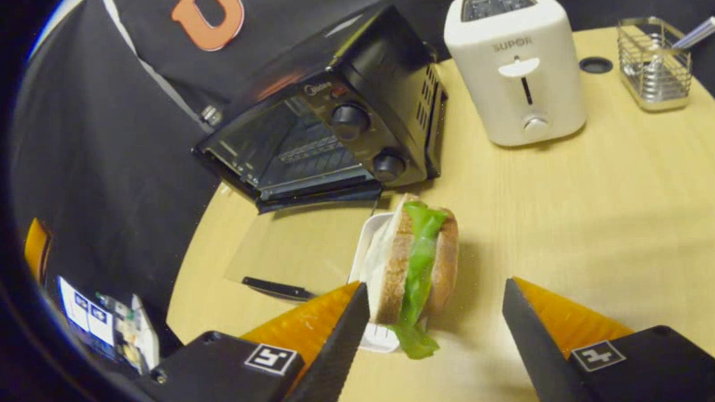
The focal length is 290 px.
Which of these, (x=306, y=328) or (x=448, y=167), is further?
(x=448, y=167)

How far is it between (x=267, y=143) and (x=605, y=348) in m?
0.538

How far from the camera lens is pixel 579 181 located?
0.210 m

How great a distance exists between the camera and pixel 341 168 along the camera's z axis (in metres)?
0.399

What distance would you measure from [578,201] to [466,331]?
0.547 ft

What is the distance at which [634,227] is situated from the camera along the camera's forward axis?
6.00 inches

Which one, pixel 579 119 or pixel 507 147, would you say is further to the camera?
pixel 507 147

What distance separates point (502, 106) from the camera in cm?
23.4

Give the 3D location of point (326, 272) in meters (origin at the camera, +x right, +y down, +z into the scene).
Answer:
(-0.041, 0.099, 0.342)

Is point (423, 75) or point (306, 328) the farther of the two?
point (423, 75)

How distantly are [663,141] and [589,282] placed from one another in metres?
0.194

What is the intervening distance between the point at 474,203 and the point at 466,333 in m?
0.150

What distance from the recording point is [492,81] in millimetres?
213

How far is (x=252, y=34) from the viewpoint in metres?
0.634

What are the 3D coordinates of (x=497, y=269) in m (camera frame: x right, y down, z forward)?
(0.119, 0.072, 0.222)

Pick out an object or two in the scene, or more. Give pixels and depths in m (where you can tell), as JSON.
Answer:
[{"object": "small white tray", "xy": [370, 257]}, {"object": "sandwich", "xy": [415, 266], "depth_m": 0.159}, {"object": "desk", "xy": [618, 203], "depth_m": 0.173}, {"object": "wire cutlery holder", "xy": [653, 65]}]

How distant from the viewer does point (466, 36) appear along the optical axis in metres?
0.187

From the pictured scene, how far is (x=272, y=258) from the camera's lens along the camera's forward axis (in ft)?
1.446
